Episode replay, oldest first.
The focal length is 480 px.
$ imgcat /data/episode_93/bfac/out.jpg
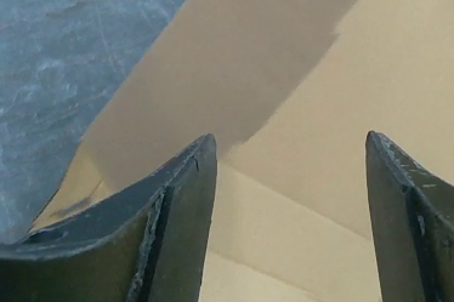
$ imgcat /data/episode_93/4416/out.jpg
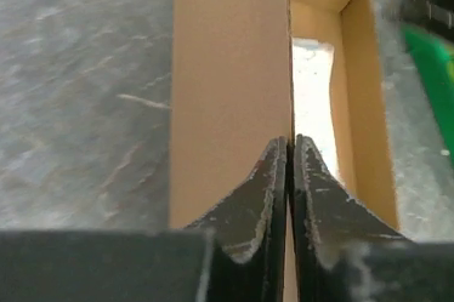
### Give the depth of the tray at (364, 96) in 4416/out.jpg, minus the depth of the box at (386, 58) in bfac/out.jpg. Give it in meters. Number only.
0.163

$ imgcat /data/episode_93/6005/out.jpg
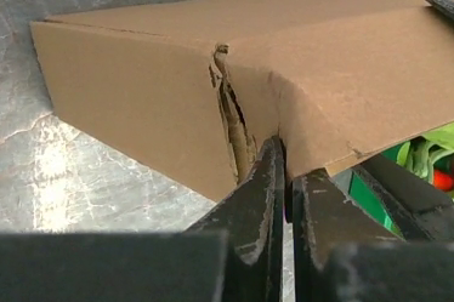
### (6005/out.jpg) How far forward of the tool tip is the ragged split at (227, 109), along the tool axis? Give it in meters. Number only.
0.011

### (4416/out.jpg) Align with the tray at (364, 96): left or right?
right

